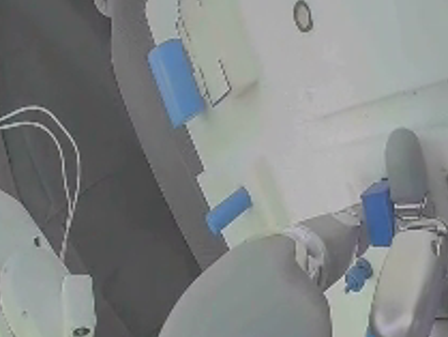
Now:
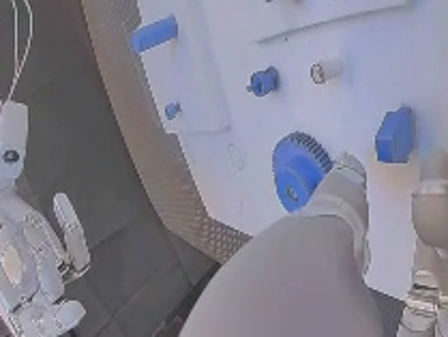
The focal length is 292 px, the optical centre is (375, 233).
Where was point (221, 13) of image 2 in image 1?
[303, 202]
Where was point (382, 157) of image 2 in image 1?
out of view
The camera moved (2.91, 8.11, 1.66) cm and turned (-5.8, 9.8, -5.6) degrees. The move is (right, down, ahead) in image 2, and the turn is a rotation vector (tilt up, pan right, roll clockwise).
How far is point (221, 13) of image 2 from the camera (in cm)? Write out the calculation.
In image 1: (303, 202)
Lens distortion: too large to triangulate
Estimated depth ~ 16.7 cm
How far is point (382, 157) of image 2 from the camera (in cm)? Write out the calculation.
In image 1: out of view, so can't triangulate
Estimated depth ~ 13.3 cm
